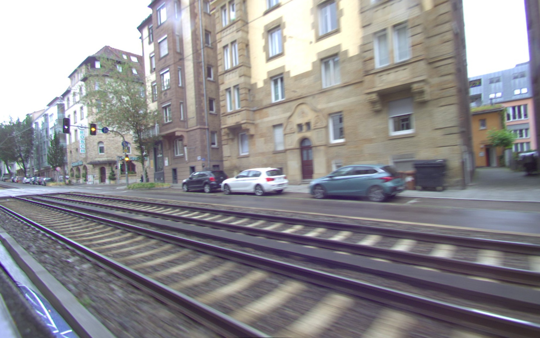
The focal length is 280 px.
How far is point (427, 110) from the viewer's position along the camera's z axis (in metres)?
13.6

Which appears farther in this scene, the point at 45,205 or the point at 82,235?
the point at 45,205

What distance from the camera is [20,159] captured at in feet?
212

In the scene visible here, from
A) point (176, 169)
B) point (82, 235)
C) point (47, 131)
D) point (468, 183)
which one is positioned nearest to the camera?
point (82, 235)

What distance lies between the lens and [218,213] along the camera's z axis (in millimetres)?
10729

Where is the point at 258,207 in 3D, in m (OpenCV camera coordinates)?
(-0.30, 1.70, 12.46)

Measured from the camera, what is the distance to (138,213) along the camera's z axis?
13.5 meters

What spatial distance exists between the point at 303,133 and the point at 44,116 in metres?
89.3

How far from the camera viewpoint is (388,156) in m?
14.9

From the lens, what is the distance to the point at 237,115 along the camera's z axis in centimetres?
2122

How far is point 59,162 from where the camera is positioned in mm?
47350

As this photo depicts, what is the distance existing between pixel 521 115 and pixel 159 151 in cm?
5996

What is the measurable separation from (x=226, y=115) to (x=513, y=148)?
31.0m

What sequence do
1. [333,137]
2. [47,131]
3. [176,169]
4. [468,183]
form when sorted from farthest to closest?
[47,131]
[176,169]
[333,137]
[468,183]

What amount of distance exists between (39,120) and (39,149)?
11968 mm

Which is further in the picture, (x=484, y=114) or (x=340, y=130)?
(x=484, y=114)

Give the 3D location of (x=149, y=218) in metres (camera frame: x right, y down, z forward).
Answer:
(-4.72, 2.01, 11.41)

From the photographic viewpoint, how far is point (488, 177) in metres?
19.6

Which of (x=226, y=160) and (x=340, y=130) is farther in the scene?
(x=226, y=160)

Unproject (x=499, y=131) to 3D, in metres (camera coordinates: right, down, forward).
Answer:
(24.57, -3.76, 29.51)

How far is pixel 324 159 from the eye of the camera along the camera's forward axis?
17.3 meters

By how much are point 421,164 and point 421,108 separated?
2.68 meters

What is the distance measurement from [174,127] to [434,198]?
2261 centimetres
